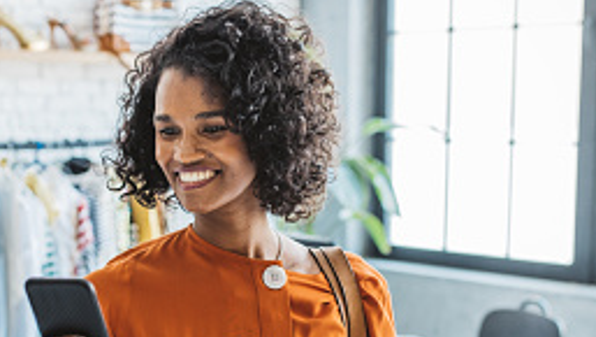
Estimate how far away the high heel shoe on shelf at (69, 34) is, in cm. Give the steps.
Edge pixels: (49, 32), (90, 40)
Actual size ≈ 21.0 cm
Apparent size = √((90 − 49)² + (40 − 32)²) = 42 px
Focal length ≈ 980 px
Distance = focal length × actual size ÷ apparent size = 980 × 21.0 ÷ 42 = 490.0 cm
